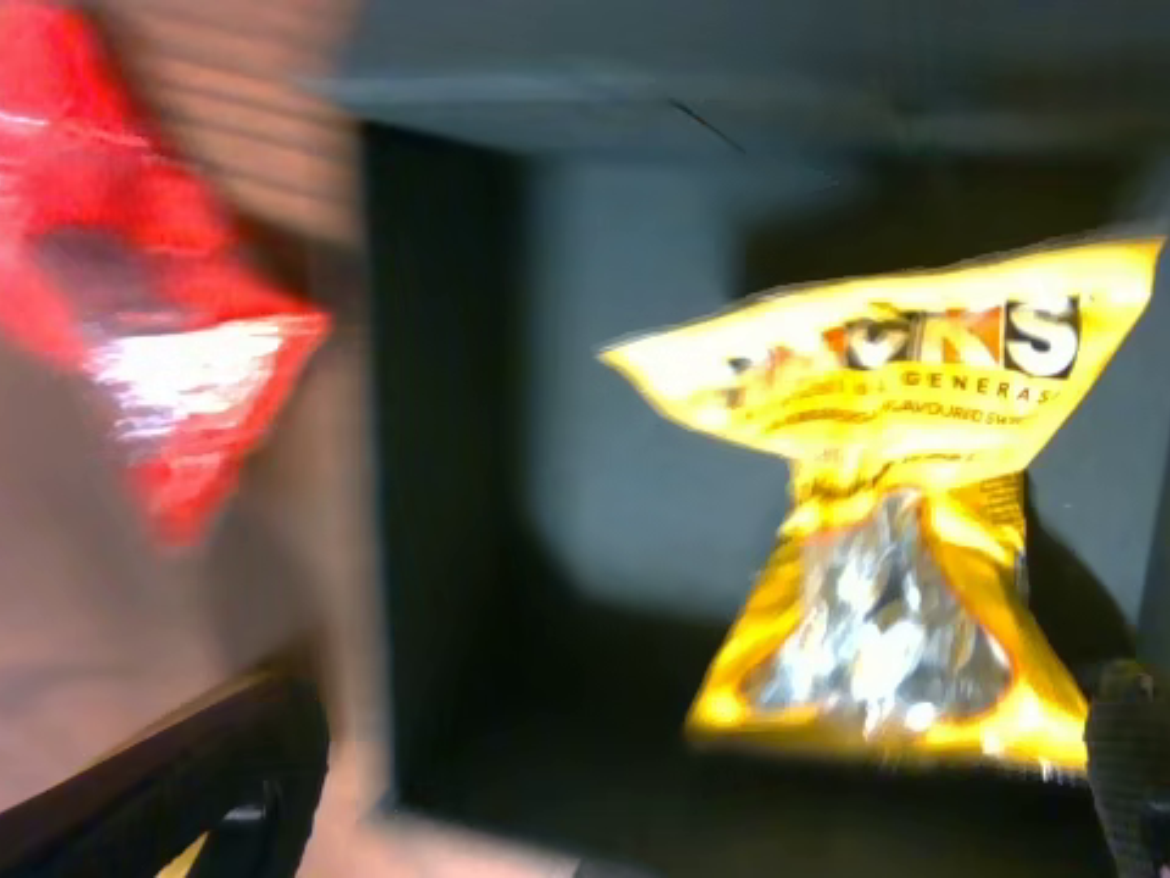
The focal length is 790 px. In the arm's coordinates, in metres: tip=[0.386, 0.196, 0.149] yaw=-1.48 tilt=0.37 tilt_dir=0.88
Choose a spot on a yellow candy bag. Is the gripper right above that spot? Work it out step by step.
Yellow candy bag: at (905, 379)
Spot straight below the gripper: (818, 504)
Gap right in the image ≈ 0.019 m
Gap up in the image ≈ 0.033 m
Image right, in the arm's axes = (cos(yaw), sin(yaw)) = (cos(-1.48), sin(-1.48)) = (0.091, -0.996)
Image up, in the arm's axes = (-sin(yaw), cos(yaw)) = (0.996, 0.091)
Move = gap right * image right + gap up * image up = 0.019 * (0.091, -0.996) + 0.033 * (0.996, 0.091) = (0.035, -0.016) m
Goal = tip + move = (0.386, 0.196) + (0.035, -0.016) = (0.421, 0.180) m
Length of the move = sqrt(0.035^2 + (-0.016)^2) = 0.038 m
Lined up (within 0.02 m)? 0.038 >= 0.02, so no
